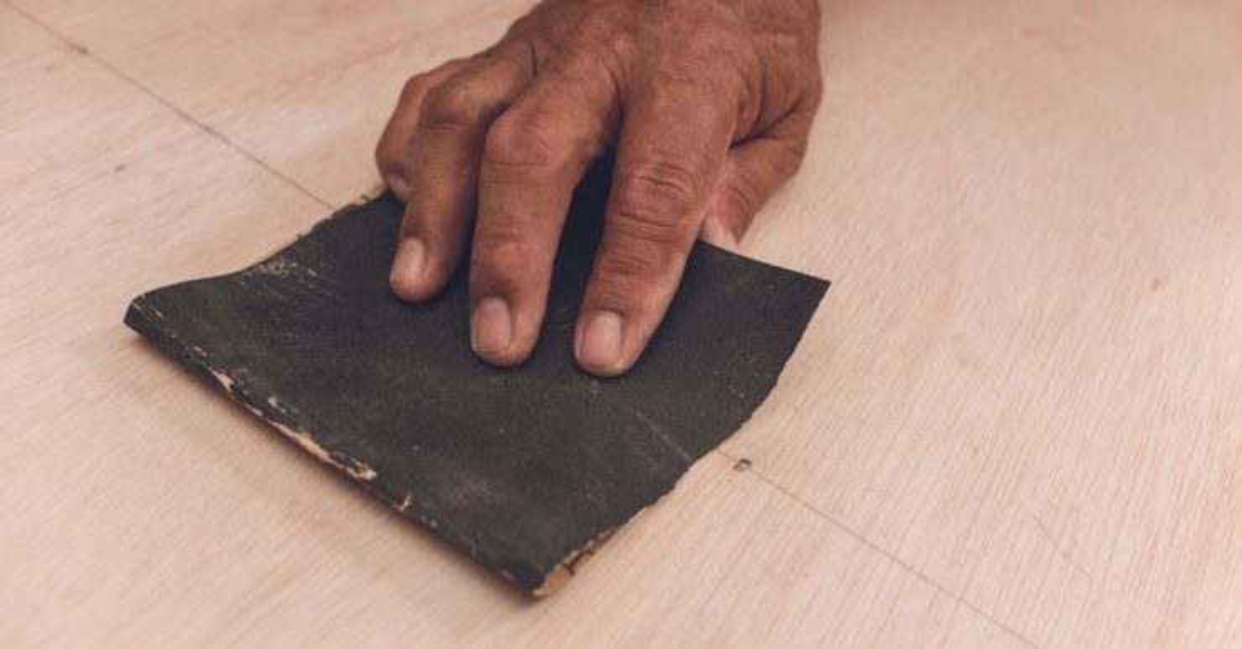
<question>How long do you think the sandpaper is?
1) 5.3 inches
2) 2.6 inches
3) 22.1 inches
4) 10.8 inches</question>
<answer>1</answer>
